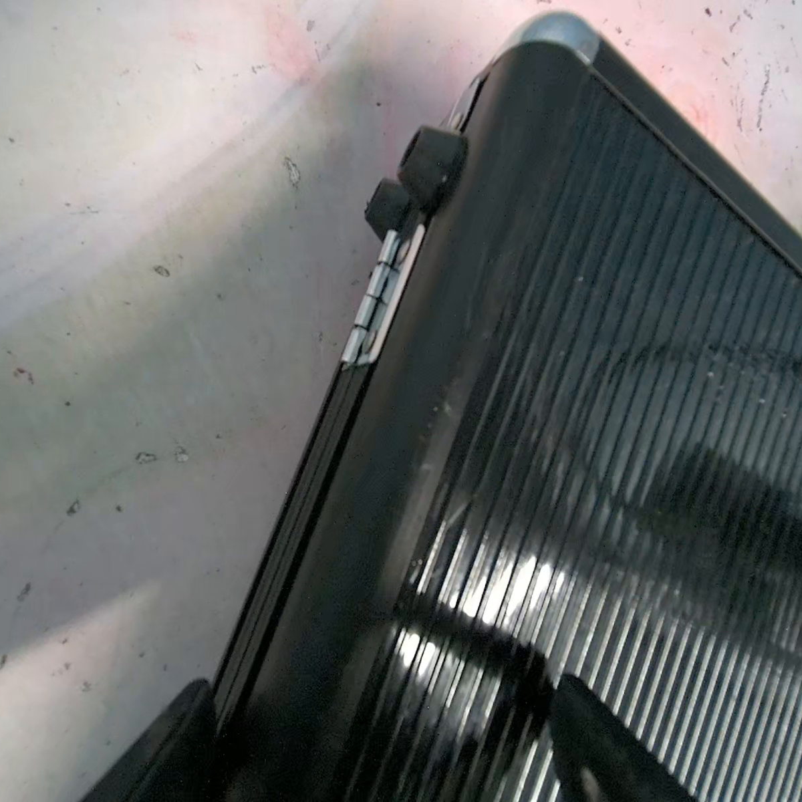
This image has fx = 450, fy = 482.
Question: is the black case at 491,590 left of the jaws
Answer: no

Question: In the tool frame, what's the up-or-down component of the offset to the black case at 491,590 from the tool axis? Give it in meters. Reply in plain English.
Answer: The black case at 491,590 is 0.02 metres up.

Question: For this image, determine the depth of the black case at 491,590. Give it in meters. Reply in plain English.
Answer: I'd estimate 0.09 metres.

